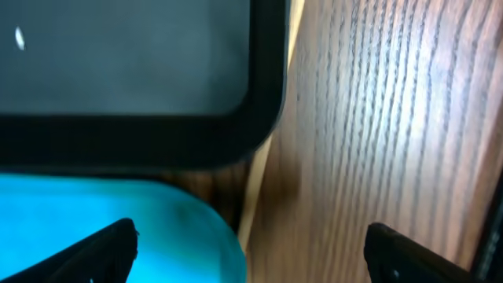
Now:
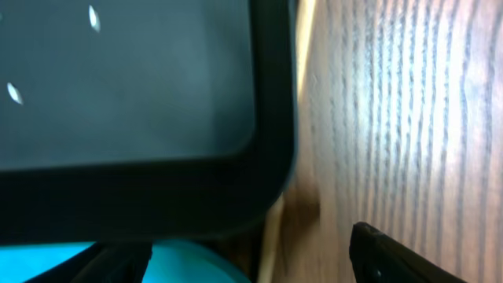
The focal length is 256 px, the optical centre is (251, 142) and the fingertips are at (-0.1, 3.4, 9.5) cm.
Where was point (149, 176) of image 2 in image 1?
[146, 127]
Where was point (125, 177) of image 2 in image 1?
[122, 127]
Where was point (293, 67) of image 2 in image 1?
[286, 35]
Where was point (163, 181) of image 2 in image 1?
[158, 132]
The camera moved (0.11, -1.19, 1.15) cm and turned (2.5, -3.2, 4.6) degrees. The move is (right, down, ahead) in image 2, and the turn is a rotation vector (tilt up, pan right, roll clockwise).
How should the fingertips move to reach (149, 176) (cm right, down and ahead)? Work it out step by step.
Match in image 1: (146, 127)
Lens distortion: small
Corrected for the turn = (146, 127) rotated by (-2.5, 3.2, -4.6) degrees = (162, 146)
Shift in y = 146 - 176 = -30 px
Pixels from centre = 146 - 142 = 4 px
Depth = (focal length * move down - pixels from centre * move ahead) / shift = (256 * (-1.19) - 4 * 1.15) / (-30) = (-304.64 - 4.6) / (-30) = -309.24 / (-30) = 10.3 cm
Right of the camera = (x - centre x) * depth / focal length = (149 - 251) * 10.3 / 256 = -4.1 cm
Down from the camera = (y - centre y) * depth / focal length = (176 - 142) * 10.3 / 256 = 1.4 cm
Offset = (right, down, depth) - fingertips = (-4.1, 1.4, 10.3) - (-0.1, 3.4, 9.5) = (-4.0, -2.0, 0.8) cm
Would the fingertips close on that exact spot? no
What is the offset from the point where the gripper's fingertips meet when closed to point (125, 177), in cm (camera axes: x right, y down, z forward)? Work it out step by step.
Match in image 1: (122, 127)
Lens distortion: small
Corrected for the turn = (122, 127) rotated by (-2.5, 3.2, -4.6) degrees = (139, 148)
Shift in y = 148 - 177 = -29 px
Pixels from centre = 148 - 142 = 6 px
Depth = (focal length * move down - pixels from centre * move ahead) / shift = (256 * (-1.19) - 6 * 1.15) / (-29) = (-304.64 - 6.9) / (-29) = -311.54 / (-29) = 10.7 cm
Right of the camera = (x - centre x) * depth / focal length = (125 - 251) * 10.7 / 256 = -5.3 cm
Down from the camera = (y - centre y) * depth / focal length = (177 - 142) * 10.7 / 256 = 1.5 cm
Offset = (right, down, depth) - fingertips = (-5.3, 1.5, 10.7) - (-0.1, 3.4, 9.5) = (-5.2, -1.9, 1.2) cm
Would the fingertips close on that exact spot? no
